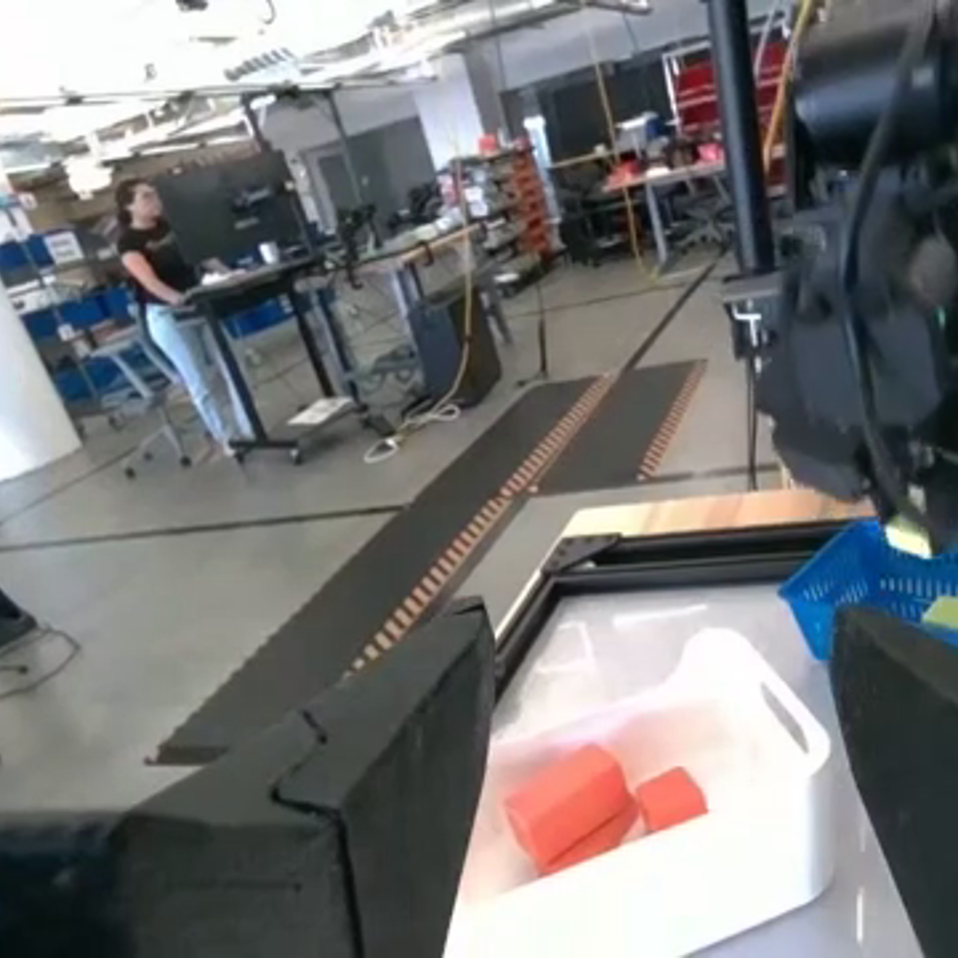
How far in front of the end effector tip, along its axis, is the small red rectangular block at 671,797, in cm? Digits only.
28.1
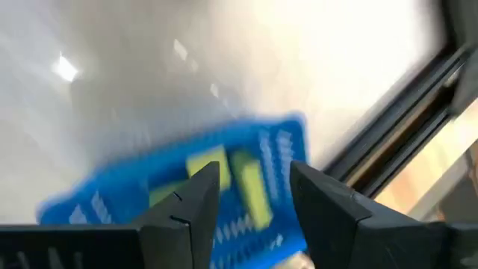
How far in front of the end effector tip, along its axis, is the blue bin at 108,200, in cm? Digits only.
5.5
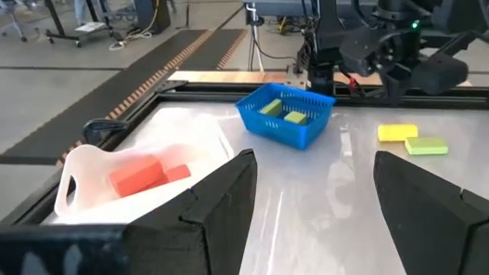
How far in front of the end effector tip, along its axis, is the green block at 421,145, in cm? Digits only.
34.8
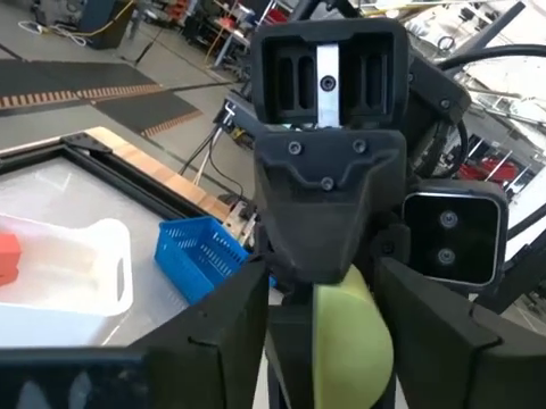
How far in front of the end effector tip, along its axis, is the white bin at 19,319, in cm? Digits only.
14.1
